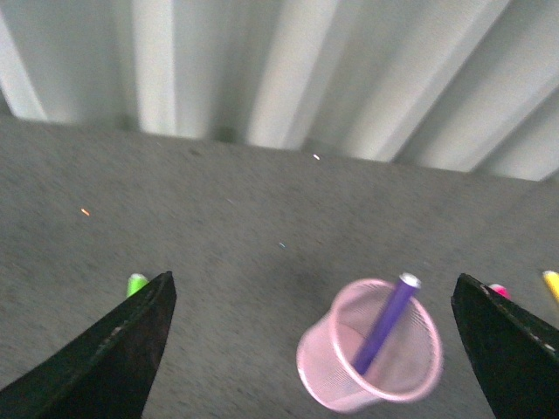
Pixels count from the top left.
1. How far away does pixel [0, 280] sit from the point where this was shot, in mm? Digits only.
308
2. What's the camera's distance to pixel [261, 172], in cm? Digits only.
46.8
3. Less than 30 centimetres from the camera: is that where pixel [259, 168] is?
no
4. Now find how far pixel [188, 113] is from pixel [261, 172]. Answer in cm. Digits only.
11.9
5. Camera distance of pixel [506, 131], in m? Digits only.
0.539
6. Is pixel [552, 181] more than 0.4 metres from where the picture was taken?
yes
